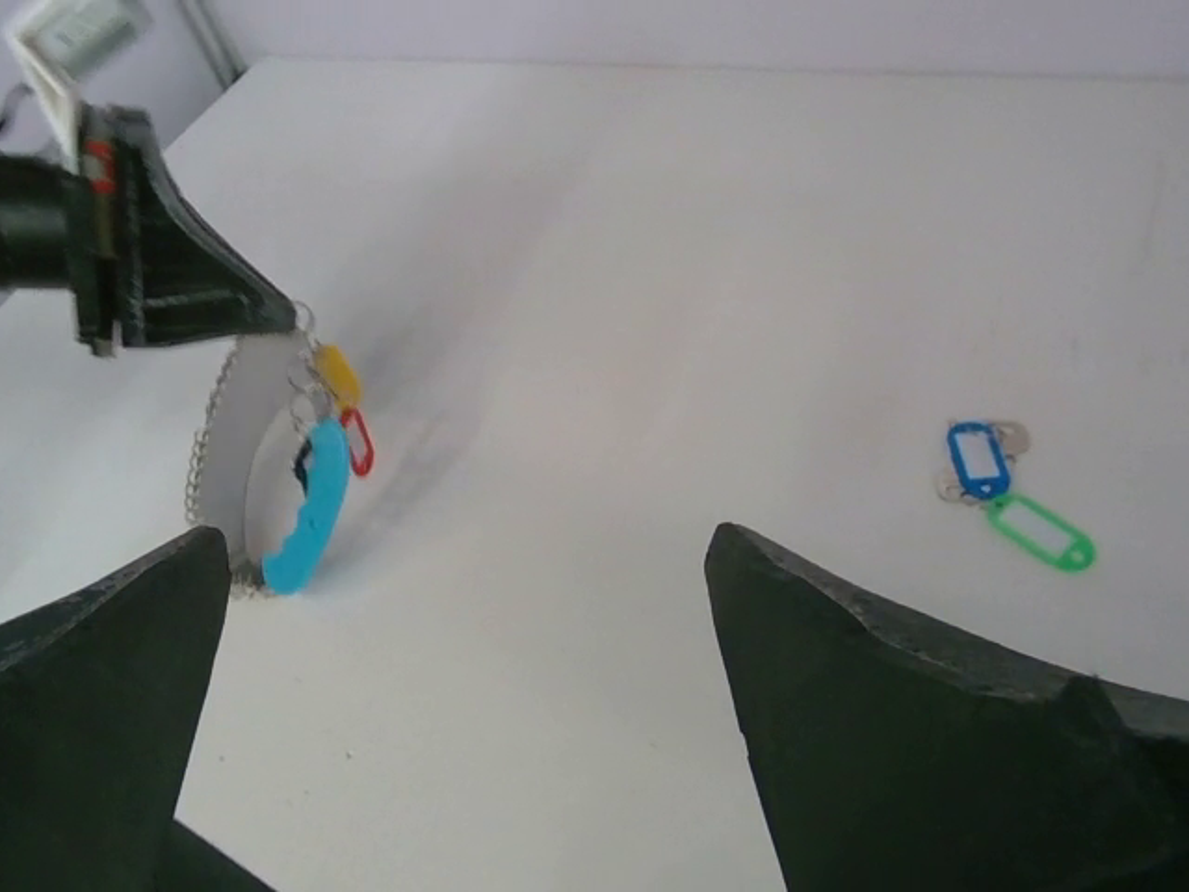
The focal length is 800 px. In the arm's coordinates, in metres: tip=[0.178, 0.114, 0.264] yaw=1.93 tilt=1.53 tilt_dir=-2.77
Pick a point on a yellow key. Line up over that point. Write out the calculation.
Yellow key: pixel (333, 370)
Where the gripper would land: (634, 823)
Gap right in the picture ≈ -0.128 m
Gap up in the picture ≈ 0.224 m
Picture right, in the arm's axes = (cos(yaw), sin(yaw)) = (cos(1.93), sin(1.93)) = (-0.352, 0.936)
Picture up, in the arm's axes = (-sin(yaw), cos(yaw)) = (-0.936, -0.352)
Move = gap right * picture right + gap up * picture up = -0.128 * (-0.352, 0.936) + 0.224 * (-0.936, -0.352) = (-0.165, -0.199) m
Target = tip + move = (0.178, 0.114) + (-0.165, -0.199) = (0.013, -0.085) m
Distance to move = sqrt((-0.165)^2 + (-0.199)^2) = 0.259 m
Lined up already (within 0.02 m)? 0.259 >= 0.02, so no
